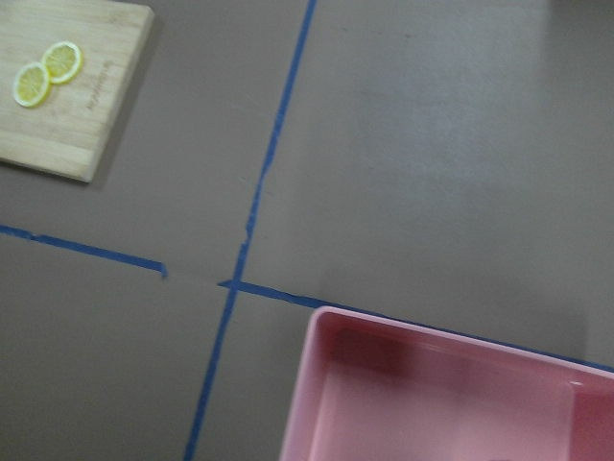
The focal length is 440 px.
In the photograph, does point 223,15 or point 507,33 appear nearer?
point 507,33

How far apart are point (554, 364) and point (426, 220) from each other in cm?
18.3

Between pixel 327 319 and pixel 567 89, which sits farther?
pixel 567 89

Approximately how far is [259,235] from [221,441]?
0.698ft

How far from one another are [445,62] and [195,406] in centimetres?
46.3

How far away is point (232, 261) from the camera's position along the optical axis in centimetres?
48.8

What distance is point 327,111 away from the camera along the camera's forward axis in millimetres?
514

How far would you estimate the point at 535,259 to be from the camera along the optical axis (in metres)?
0.437

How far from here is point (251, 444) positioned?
1.436 ft

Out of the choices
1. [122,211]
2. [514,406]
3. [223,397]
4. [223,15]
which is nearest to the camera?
[514,406]

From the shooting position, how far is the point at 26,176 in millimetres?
561

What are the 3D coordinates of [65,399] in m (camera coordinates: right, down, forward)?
(-0.264, 0.185, 0.482)

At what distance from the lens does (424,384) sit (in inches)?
16.65

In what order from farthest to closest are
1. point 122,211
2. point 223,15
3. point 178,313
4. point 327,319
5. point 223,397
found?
point 223,15, point 122,211, point 178,313, point 223,397, point 327,319

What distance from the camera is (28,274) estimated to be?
0.527 m

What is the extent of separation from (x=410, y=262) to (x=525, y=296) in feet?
0.372

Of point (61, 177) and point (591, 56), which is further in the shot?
point (61, 177)

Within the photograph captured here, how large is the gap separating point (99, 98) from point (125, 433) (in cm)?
39.3

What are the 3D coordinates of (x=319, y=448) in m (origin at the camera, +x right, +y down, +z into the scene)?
(0.011, 0.208, 0.422)

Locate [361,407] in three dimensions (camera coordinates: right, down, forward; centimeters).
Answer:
(5.1, 17.2, 42.6)

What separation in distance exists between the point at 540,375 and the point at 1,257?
609 millimetres

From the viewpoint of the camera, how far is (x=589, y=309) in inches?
16.48

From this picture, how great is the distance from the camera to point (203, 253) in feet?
1.629
